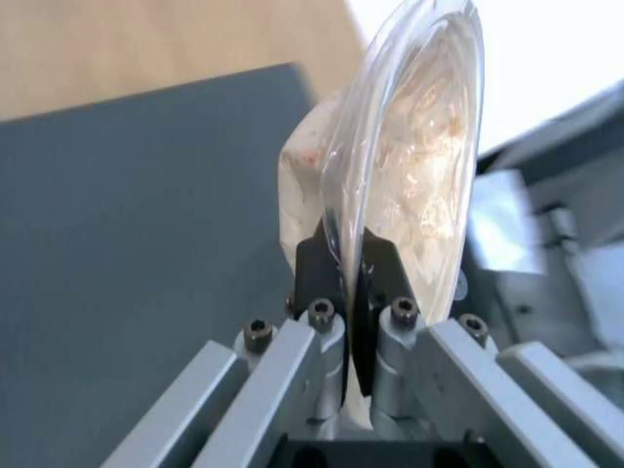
If you stretched a string from the beige pulp bowl located at (403, 175) straight to the spot at pixel (491, 368), how long would it be? Round it.
0.12 m
Determine the additional camera distance of the spot at pixel (108, 201) over the spot at pixel (491, 368). Round it.
0.15 m
Quick one: depth of the beige pulp bowl located at (403, 175)? Round it.
0.18 m
whats closer to the camera the spot at pixel (249, 276) or the spot at pixel (322, 301)
the spot at pixel (322, 301)
camera to the spot at pixel (18, 336) longer than camera to the spot at pixel (424, 361)? Reply YES or NO.
YES
What's the straight distance from the spot at pixel (322, 301) over to the spot at pixel (465, 358)? Round it.
0.04 m
Work out how far the spot at pixel (465, 358) is from the camera's viewpoint. Round it.
0.07 m
